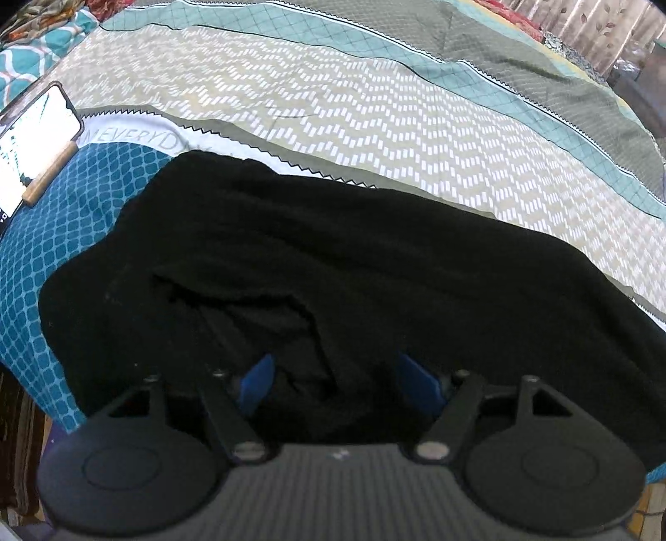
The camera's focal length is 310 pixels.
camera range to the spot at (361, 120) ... 11.9 inches
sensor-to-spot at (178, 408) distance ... 3.1 inches
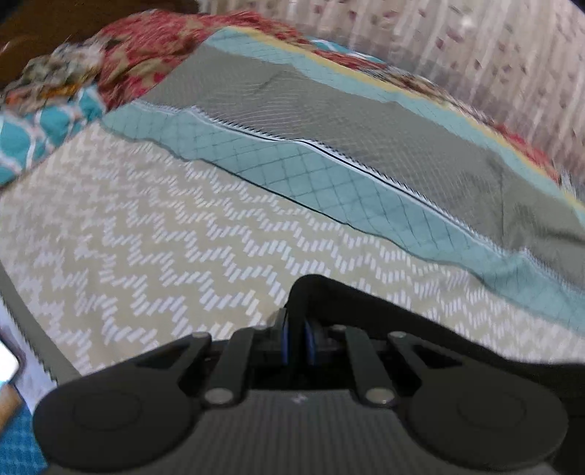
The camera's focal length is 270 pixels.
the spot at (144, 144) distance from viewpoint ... 13.1 inches
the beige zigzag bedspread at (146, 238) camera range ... 8.8 inches
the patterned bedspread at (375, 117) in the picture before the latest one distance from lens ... 12.2 inches
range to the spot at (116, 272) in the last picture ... 7.3 inches
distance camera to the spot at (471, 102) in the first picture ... 15.4 inches
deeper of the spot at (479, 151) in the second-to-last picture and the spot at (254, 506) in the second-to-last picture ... the spot at (479, 151) in the second-to-last picture
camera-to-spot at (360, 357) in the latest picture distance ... 3.0 inches
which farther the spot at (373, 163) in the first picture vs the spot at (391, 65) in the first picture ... the spot at (391, 65) in the first picture
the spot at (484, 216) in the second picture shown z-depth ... 13.2 inches
